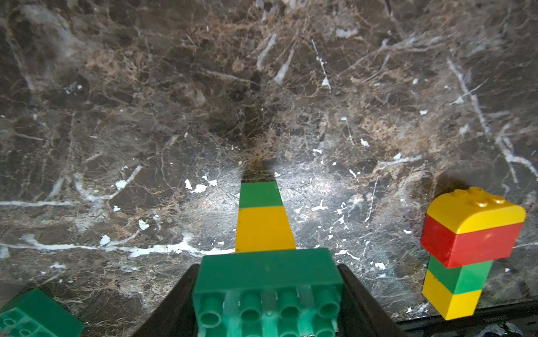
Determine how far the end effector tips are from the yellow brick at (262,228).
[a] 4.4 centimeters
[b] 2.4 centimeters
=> b
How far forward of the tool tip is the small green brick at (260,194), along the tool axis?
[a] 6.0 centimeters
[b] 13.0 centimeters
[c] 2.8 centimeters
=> a
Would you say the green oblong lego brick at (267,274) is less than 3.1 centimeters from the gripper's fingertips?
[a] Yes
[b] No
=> a
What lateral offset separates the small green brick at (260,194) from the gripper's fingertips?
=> left: 0.5 centimeters
